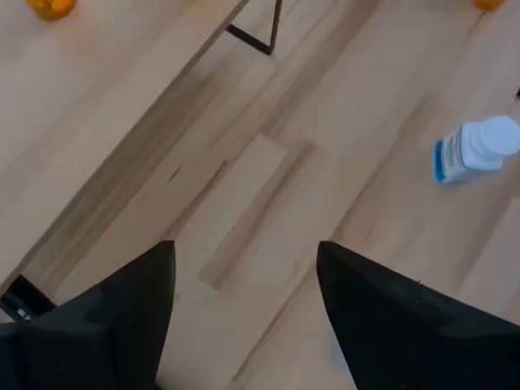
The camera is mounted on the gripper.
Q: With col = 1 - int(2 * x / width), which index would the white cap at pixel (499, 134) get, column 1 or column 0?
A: Column 0.
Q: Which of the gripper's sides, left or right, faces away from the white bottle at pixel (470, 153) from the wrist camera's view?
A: Left.
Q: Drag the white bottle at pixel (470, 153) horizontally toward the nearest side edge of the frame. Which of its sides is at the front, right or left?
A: Right.
